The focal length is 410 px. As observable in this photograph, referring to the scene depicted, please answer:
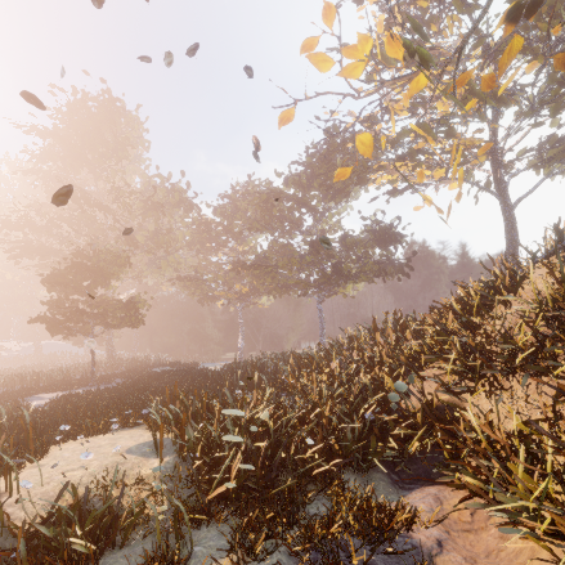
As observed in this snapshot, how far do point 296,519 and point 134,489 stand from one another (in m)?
3.18

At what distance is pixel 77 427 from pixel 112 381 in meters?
15.4

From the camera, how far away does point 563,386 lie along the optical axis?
586 cm

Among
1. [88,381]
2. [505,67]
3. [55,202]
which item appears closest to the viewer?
[55,202]

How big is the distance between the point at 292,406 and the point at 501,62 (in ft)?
36.5

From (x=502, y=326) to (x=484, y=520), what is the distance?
186 inches

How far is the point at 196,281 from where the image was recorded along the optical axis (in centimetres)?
4302

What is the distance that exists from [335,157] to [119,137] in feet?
69.1

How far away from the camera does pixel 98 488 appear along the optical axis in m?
7.21

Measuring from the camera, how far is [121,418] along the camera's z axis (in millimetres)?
11947

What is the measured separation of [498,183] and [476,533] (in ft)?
96.0

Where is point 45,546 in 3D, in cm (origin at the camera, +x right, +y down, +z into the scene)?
(-368, 410, 573)

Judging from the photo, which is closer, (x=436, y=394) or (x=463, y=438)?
(x=463, y=438)

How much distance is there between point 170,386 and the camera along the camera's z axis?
19.2m

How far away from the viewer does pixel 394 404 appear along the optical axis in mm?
10073

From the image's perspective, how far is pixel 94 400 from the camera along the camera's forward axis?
16.6 meters

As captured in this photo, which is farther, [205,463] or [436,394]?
[436,394]

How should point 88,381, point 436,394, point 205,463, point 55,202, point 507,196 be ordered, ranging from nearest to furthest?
point 55,202 < point 205,463 < point 436,394 < point 88,381 < point 507,196

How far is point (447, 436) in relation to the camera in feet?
27.6

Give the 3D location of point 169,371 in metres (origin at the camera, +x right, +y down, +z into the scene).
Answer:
(-7.83, 6.13, 27.11)

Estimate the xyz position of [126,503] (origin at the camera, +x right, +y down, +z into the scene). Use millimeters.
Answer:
(-3042, 4323, 7420)

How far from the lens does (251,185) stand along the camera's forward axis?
1918 inches

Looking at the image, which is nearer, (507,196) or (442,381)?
(442,381)
